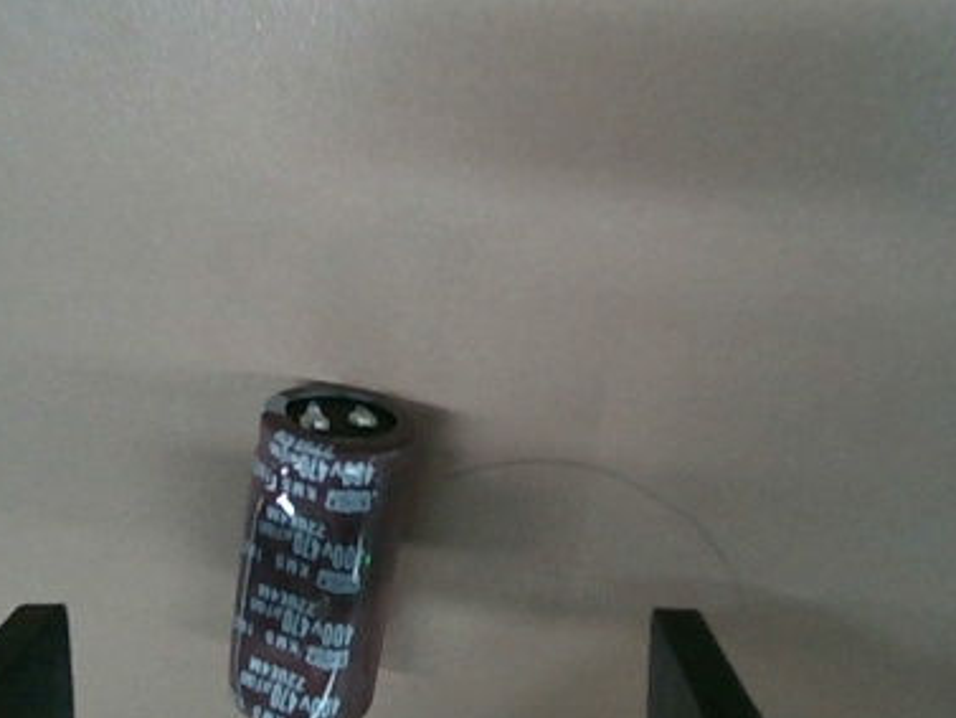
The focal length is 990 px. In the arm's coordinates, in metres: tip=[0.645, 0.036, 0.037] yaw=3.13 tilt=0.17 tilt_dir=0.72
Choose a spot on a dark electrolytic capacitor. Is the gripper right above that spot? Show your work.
Dark electrolytic capacitor: pixel (330, 480)
Going straight down, the gripper lands at: (378, 606)
Error right in the picture ≈ -0.007 m
Error up in the picture ≈ 0.027 m
Picture right, in the arm's axes = (cos(yaw), sin(yaw)) = (cos(3.13), sin(3.13)) = (-1.000, 0.012)
Picture up, in the arm's axes = (-sin(yaw), cos(yaw)) = (-0.012, -1.000)
Move = error right × picture right + error up × picture up = -0.007 × (-1.000, 0.012) + 0.027 × (-0.012, -1.000) = (0.007, -0.027) m
New position = tip + move = (0.645, 0.036) + (0.007, -0.027) = (0.652, 0.009) m
Length of the move = √(0.007² + (-0.027)²) = 0.028 m
Lined up (within 0.02 m)? 0.028 ≥ 0.02, so no
